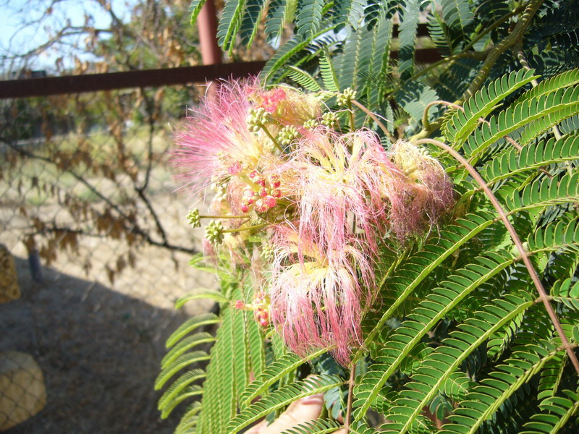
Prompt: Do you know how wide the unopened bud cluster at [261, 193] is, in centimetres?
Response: 1.3 cm.

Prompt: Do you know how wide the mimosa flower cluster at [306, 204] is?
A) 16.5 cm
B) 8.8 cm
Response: B

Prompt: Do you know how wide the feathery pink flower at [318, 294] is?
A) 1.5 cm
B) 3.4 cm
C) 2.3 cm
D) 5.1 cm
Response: B

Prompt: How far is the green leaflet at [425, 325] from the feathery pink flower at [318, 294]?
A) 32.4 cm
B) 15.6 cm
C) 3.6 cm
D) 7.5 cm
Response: C

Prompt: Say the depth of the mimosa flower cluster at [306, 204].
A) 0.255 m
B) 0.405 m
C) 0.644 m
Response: A

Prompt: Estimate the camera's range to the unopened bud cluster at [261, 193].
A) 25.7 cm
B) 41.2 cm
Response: A

